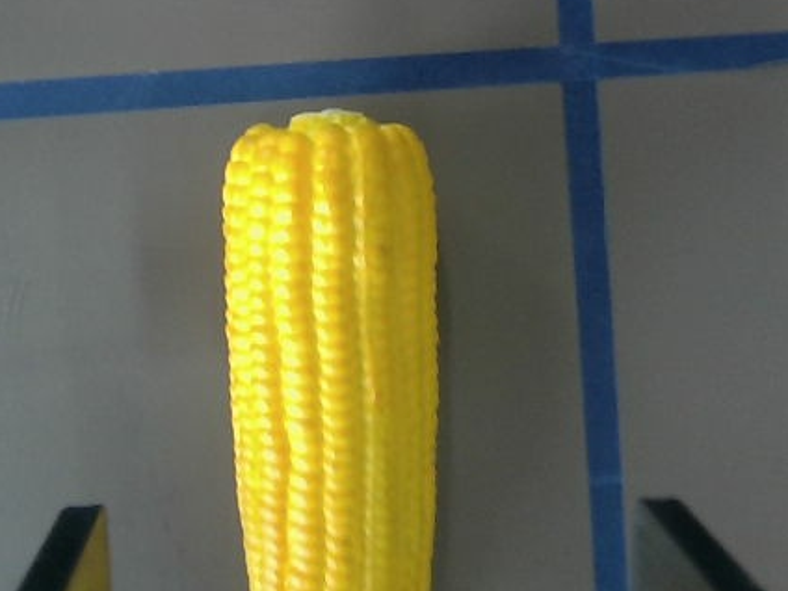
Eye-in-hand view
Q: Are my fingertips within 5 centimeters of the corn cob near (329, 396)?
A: Yes
